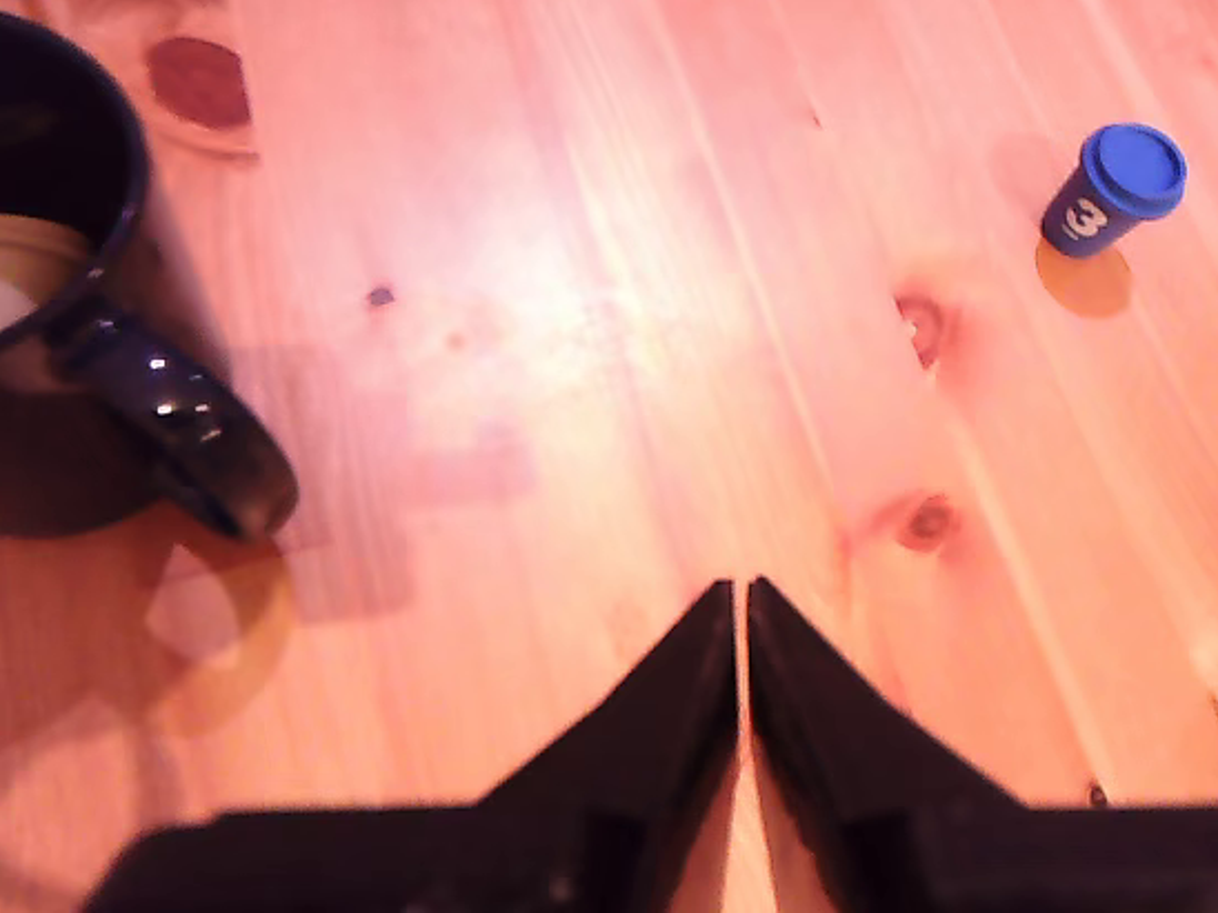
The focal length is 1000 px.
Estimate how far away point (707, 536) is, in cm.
29.0
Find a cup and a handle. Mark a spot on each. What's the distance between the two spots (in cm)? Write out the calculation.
Cup: pixel (1127, 181), depth: about 32.5 cm
Handle: pixel (225, 469), depth: about 20.2 cm
Offset across the image: about 24.8 cm
Depth offset = 32.5 - 20.2 = 12.3 cm
Straight-line distance = sqrt(offset across the image^2 + depth offset^2) = sqrt(24.8^2 + 12.3^2) = 27.7 cm
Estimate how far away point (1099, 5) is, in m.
0.42
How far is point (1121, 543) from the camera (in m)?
0.32
